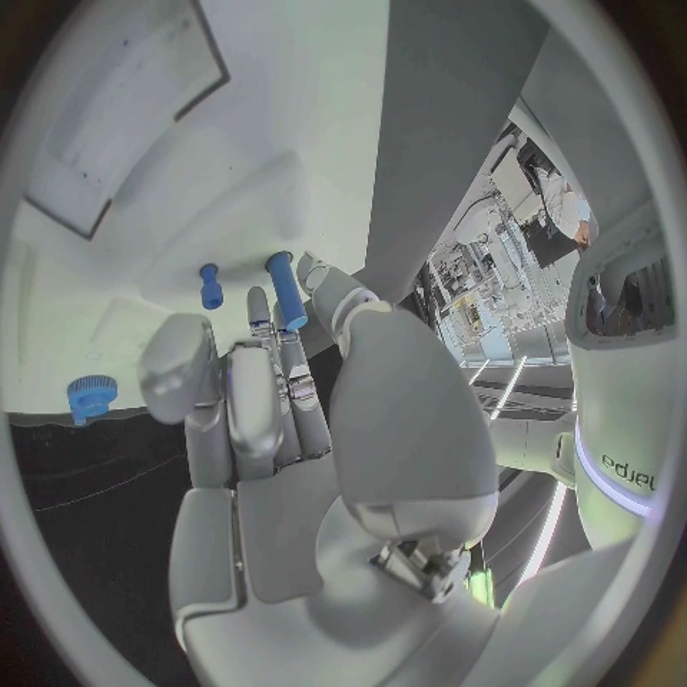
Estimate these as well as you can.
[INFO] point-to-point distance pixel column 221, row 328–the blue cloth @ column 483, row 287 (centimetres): not in frame
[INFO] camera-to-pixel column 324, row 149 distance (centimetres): 8.2
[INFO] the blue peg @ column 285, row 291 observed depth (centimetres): 12.4
